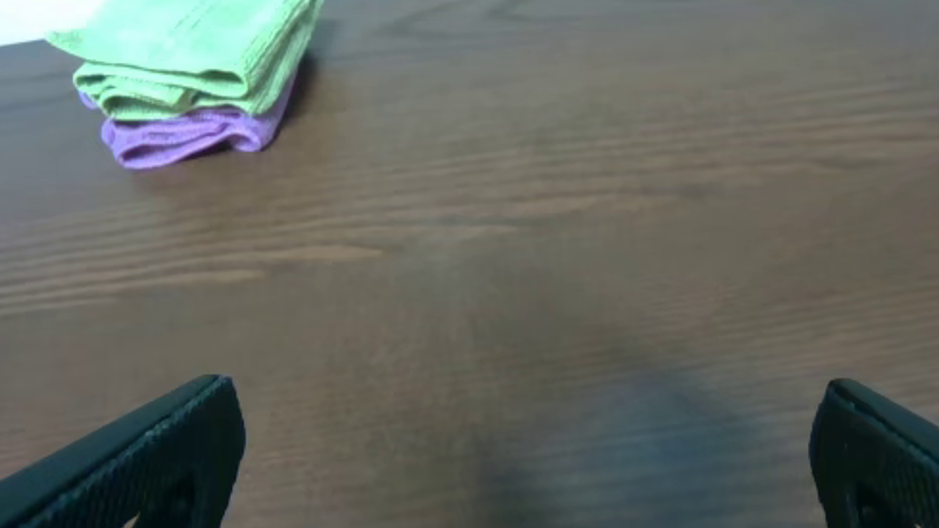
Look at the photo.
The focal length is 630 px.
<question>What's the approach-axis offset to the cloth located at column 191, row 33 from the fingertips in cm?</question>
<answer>Roughly 32.8 cm ahead of the tips.</answer>
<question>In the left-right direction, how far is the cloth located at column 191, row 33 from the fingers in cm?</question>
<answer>My estimate is 21.1 cm left.</answer>
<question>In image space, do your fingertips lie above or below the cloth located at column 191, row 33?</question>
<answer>The fingertips appear below the cloth located at column 191, row 33 in the photo.</answer>
